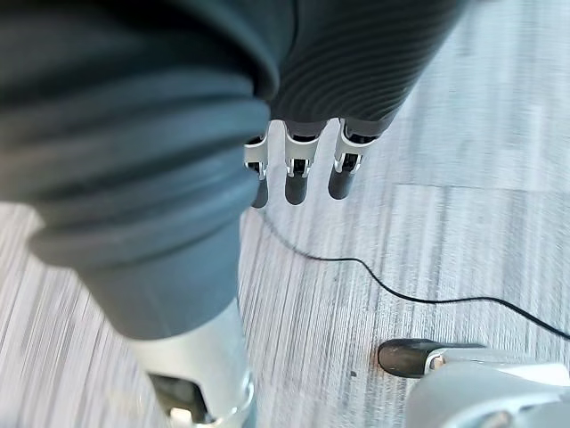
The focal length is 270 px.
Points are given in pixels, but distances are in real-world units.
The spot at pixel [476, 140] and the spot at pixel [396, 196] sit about 184 mm from each other.
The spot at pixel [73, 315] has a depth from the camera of 823 mm.
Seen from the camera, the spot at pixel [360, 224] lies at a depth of 584 mm.
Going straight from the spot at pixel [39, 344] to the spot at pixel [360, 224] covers 1057 mm.
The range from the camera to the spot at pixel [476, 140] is 538 mm.
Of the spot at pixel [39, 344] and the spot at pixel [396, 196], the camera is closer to the spot at pixel [396, 196].
